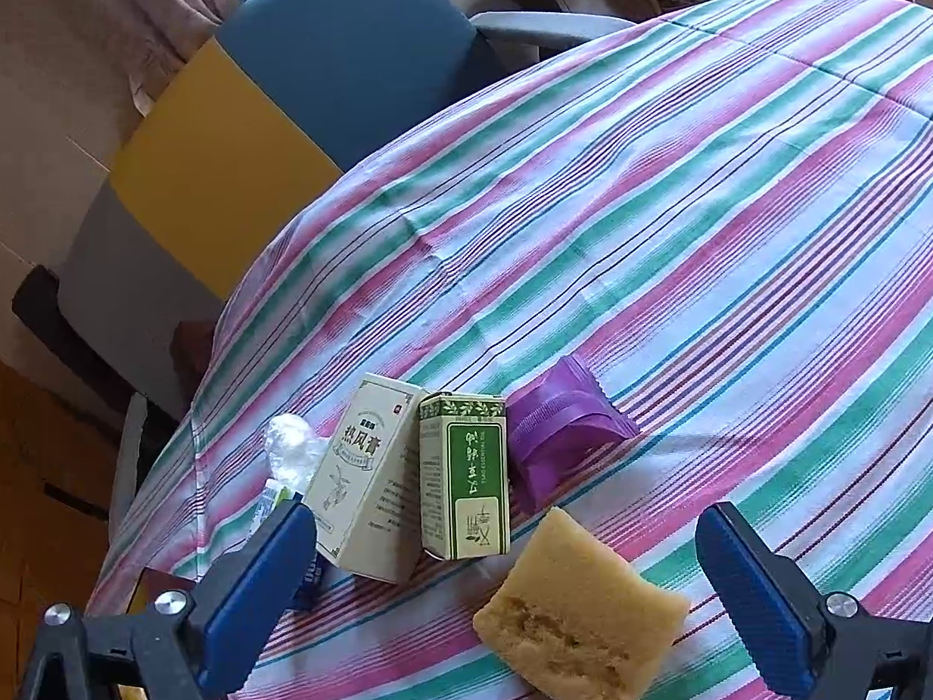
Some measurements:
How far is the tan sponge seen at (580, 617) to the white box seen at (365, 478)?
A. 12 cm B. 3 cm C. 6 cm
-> A.
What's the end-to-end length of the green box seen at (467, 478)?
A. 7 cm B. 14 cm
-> A.
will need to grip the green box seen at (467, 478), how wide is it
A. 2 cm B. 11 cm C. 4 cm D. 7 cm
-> C.
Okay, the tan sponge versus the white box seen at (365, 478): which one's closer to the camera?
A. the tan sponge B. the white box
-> A.
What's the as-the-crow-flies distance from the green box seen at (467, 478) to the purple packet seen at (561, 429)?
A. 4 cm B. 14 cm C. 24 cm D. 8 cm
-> A.
